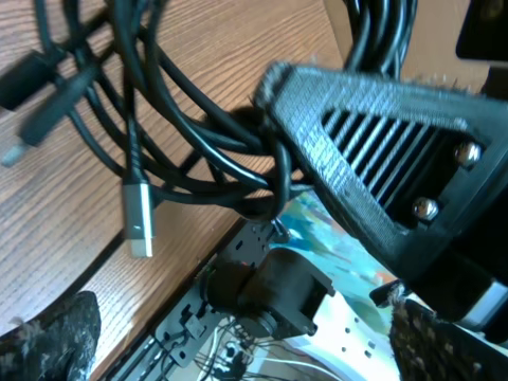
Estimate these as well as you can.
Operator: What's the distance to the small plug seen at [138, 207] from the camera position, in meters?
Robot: 0.126
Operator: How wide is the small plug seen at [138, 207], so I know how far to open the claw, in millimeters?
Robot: 10
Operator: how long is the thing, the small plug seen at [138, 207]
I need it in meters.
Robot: 0.028
